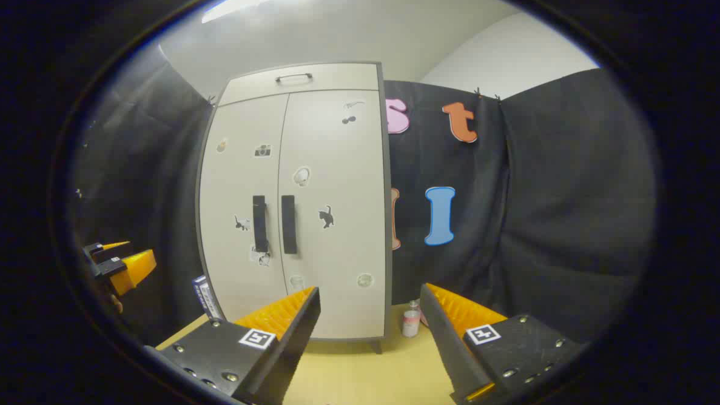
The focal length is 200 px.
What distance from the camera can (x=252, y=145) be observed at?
447 mm

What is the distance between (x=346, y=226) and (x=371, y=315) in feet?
0.989

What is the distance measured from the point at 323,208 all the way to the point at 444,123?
0.790 meters

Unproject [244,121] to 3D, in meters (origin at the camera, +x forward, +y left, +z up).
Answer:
(0.443, 0.332, 0.264)

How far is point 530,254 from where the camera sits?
63.7cm

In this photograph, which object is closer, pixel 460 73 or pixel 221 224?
pixel 221 224

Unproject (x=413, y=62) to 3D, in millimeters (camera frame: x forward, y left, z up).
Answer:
(1525, -555, 1720)

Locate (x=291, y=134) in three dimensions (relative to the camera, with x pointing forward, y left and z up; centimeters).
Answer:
(45.8, 17.9, 19.9)

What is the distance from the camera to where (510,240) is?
0.768 metres

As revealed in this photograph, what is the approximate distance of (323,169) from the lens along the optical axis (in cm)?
45.8

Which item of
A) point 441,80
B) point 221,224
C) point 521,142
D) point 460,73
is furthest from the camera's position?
point 441,80

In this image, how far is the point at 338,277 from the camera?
45.7 centimetres

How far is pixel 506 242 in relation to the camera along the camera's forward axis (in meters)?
0.787

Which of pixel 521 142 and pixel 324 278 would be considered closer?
pixel 324 278

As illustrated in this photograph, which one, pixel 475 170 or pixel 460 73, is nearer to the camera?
pixel 475 170

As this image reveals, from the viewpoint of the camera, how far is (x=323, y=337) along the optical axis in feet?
1.516

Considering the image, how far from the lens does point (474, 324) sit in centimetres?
7.7

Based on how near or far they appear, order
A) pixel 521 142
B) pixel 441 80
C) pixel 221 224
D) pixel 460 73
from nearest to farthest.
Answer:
pixel 221 224
pixel 521 142
pixel 460 73
pixel 441 80

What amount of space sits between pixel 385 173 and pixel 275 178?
27.3 cm

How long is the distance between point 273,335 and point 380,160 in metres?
0.448

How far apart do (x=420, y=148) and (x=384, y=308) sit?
75.9 cm

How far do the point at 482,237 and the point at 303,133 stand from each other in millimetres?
947

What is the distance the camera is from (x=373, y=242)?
0.460 m
